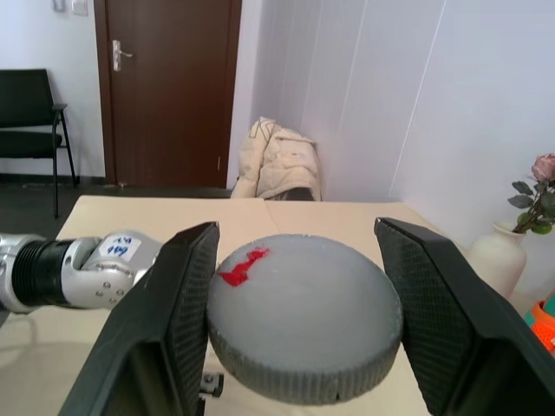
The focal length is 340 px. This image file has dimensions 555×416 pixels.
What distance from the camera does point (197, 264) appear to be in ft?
0.256

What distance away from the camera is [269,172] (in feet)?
4.322

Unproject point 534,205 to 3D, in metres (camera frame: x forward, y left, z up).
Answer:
(0.541, -0.424, 0.003)

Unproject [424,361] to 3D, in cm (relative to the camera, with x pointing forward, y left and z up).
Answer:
(7.2, -3.3, -3.3)

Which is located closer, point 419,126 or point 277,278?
point 277,278

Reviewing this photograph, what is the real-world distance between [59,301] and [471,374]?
0.330 meters

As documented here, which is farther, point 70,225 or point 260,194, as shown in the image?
point 260,194

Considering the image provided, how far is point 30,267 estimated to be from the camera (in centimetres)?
29.5

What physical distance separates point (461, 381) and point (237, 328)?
4.5 centimetres

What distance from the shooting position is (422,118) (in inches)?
35.11

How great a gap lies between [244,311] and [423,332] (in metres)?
0.040

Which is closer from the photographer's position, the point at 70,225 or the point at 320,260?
the point at 320,260

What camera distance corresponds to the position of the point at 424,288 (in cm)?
7.2

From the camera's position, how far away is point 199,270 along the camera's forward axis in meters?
0.080

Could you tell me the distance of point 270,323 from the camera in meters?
0.076

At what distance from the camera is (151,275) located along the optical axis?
0.228 ft
